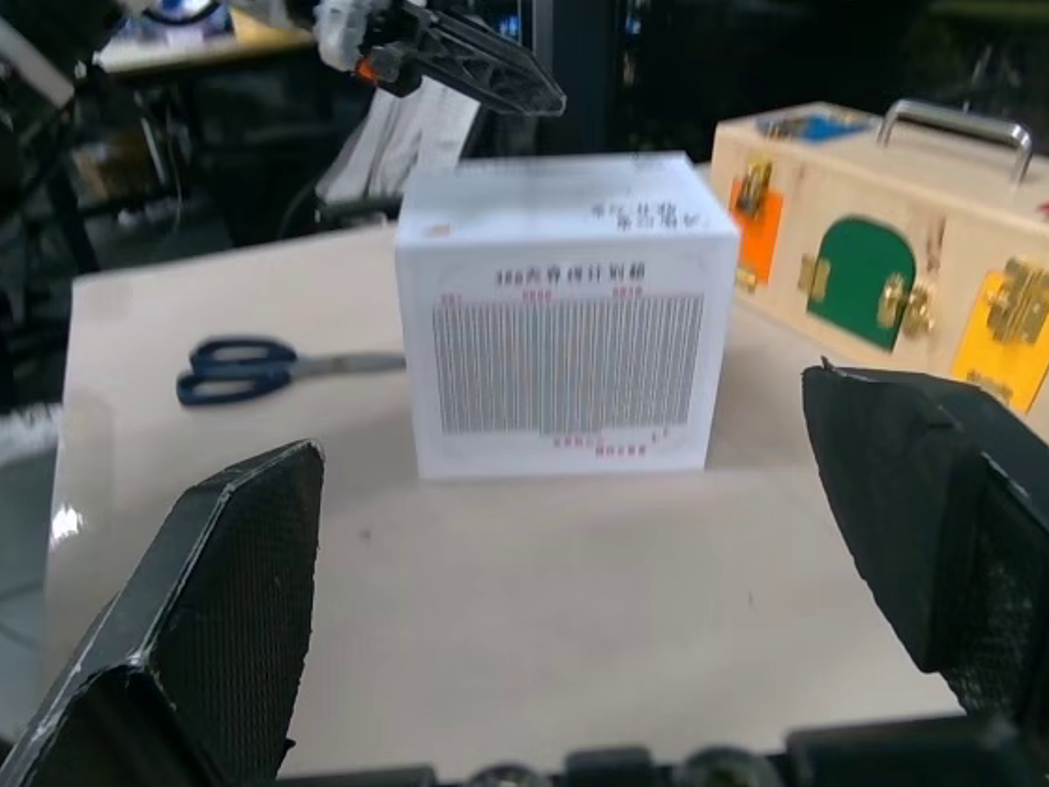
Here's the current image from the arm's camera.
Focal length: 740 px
Is there more horizontal room between the scissors and the left edge of the photo than between it and the right edge?
No.
Would a gripper entering from the left border of the photo reach the scissors sooner than one entering from the right border?
Yes.
